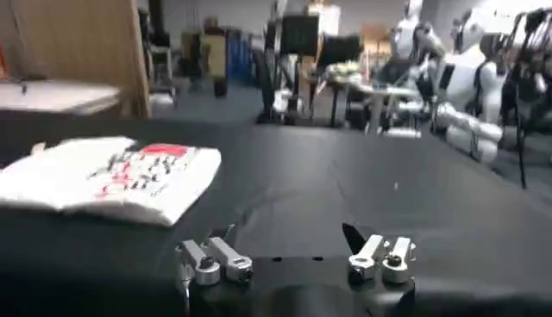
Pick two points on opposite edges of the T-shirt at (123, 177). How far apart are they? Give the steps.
Actual size ~ 30.5 cm
Edges: (10, 164), (206, 188)
Size in pixels = sqrt((206 - 10)**2 + (188 - 164)**2) = 197 px
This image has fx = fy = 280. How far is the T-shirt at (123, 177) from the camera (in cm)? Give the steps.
Distance from the camera = focal length * actual size / size in pixels = 280 * 30.5 / 197 = 43.4 cm
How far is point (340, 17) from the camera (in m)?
6.630
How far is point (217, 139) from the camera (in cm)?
68.4
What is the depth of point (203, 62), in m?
7.214
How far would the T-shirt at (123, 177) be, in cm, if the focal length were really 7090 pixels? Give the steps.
Distance from the camera = focal length * actual size / size in pixels = 7090 * 30.5 / 197 = 1097.7 cm
